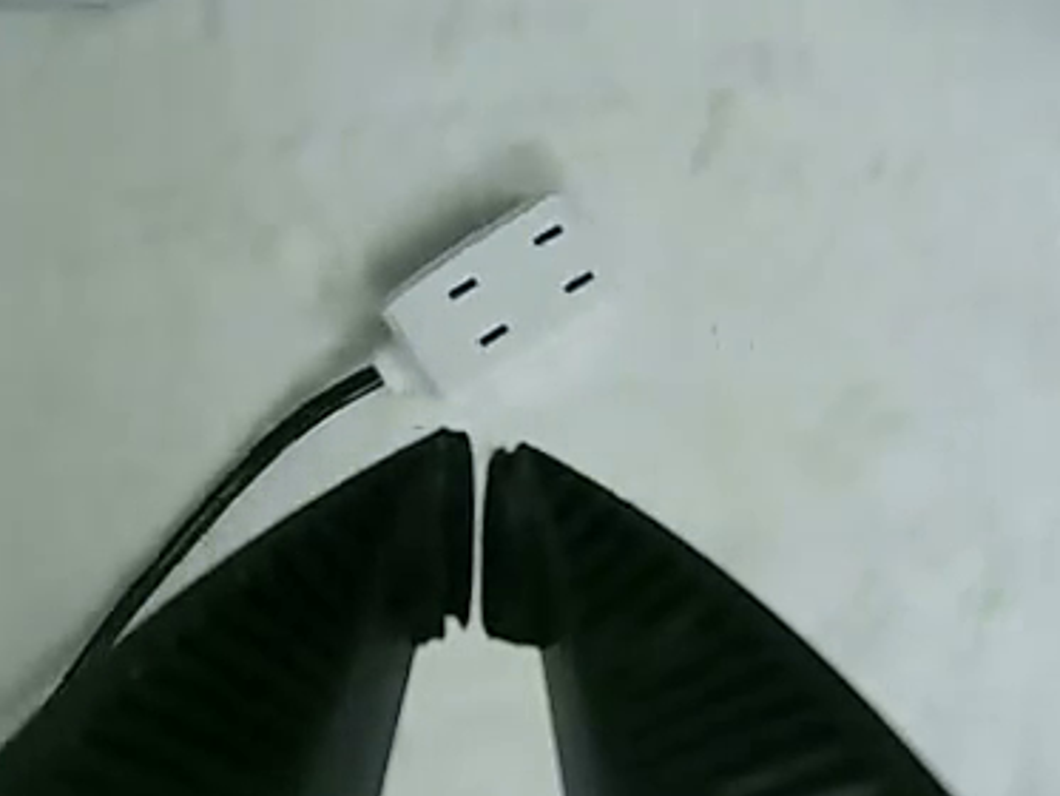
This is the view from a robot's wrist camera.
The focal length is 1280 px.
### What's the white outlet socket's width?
Close to 2.7 cm.

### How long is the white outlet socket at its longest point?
It's about 4.8 cm long.

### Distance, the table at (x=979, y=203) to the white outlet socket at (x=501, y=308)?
About 11.2 cm apart.

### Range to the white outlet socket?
28.4 cm, roughly.

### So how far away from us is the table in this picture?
Maybe 29.3 cm.

